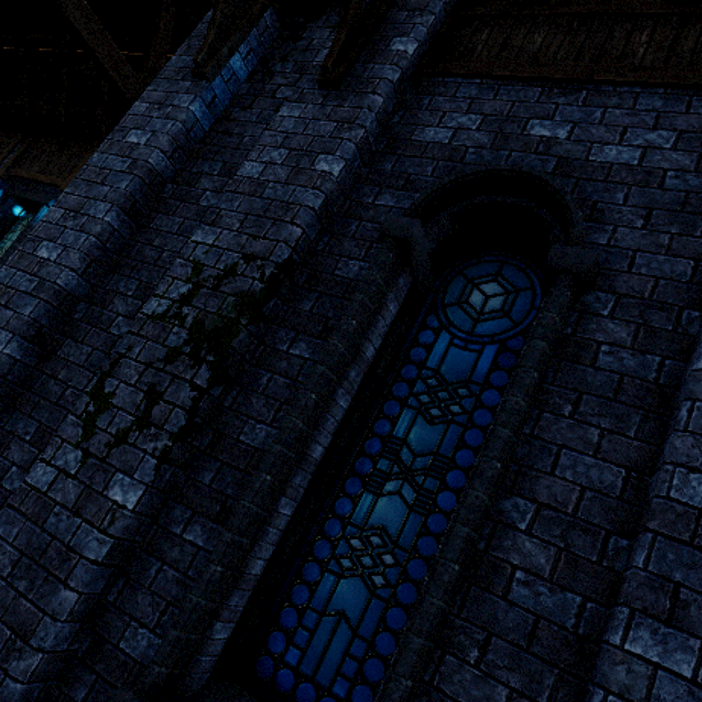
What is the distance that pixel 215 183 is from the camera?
5.08m

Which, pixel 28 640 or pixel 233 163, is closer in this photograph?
pixel 28 640

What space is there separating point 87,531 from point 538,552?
2830mm

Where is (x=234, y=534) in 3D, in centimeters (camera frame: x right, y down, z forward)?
(-70, 112, 288)

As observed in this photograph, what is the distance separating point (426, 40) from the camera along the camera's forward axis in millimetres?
4863

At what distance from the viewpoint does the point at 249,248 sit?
4.02 m

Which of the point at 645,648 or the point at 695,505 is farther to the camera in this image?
the point at 695,505

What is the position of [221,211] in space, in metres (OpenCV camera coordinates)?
(-1.09, -1.15, 4.36)

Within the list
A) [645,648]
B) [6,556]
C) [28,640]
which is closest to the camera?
[645,648]

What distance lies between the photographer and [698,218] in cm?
327

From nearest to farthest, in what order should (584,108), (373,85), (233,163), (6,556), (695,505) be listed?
(695,505)
(6,556)
(584,108)
(373,85)
(233,163)

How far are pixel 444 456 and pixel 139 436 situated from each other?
2154 mm

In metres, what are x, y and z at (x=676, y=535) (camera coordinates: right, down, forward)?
(1.55, 0.88, 2.14)

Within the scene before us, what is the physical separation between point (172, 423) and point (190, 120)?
11.4 feet

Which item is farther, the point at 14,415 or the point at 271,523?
the point at 14,415

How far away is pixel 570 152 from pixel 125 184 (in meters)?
4.02

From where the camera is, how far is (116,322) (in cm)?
451

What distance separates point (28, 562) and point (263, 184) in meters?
3.33

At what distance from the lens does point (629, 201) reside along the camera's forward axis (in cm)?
350

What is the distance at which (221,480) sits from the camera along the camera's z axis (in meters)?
3.37

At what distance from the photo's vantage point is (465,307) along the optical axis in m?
4.00

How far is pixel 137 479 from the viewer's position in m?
3.25

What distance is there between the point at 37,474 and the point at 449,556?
117 inches
